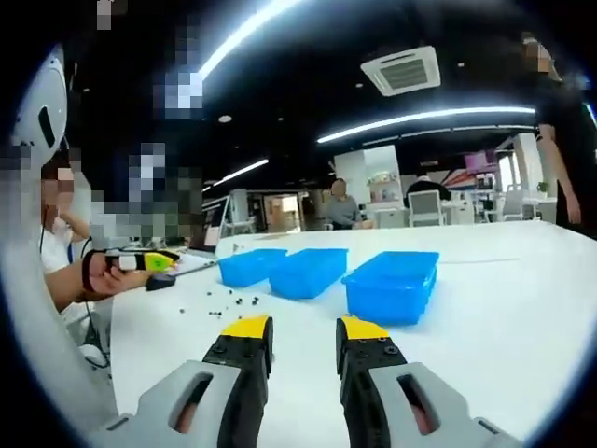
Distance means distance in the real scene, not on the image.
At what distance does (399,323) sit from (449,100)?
370.9cm

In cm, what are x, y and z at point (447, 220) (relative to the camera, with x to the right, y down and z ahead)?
(206.5, -6.4, 228.5)

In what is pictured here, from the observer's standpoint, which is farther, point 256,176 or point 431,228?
point 256,176

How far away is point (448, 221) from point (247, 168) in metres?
4.313

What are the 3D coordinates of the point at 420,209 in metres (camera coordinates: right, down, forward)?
(1.548, -0.208, 2.284)

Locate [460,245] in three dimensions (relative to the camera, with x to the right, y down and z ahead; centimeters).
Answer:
(47.8, 6.3, 45.9)

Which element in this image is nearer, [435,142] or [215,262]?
[215,262]

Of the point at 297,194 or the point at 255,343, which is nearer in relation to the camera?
the point at 255,343

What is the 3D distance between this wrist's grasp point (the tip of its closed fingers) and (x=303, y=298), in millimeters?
225

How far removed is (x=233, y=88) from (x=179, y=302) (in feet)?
8.868

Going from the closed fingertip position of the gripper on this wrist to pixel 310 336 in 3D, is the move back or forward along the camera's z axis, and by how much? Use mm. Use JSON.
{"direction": "forward", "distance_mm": 94}

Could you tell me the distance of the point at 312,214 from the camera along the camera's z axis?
4551 millimetres

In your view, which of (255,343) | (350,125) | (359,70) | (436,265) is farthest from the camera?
(350,125)

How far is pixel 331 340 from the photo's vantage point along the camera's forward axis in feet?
0.679

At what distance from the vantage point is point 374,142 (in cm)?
441.3

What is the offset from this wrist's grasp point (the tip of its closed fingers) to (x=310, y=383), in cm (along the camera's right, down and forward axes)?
(-0.5, 9.2, 1.2)

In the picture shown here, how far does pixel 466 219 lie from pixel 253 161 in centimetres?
457.1

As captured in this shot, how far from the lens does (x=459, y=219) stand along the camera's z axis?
218.4 cm

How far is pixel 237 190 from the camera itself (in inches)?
177.08

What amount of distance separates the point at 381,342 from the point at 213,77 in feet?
8.987

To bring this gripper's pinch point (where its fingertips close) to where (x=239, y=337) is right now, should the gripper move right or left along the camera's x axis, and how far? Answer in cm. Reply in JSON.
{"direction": "left", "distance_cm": 4.2}

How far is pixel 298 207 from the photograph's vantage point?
14.839 ft

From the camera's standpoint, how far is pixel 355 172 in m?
4.293

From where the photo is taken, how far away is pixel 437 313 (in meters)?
0.205

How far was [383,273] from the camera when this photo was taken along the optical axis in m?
0.354

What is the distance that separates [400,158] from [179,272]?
4.956 m

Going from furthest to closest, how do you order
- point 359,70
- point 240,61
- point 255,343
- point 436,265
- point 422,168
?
point 422,168 > point 359,70 > point 240,61 > point 436,265 > point 255,343
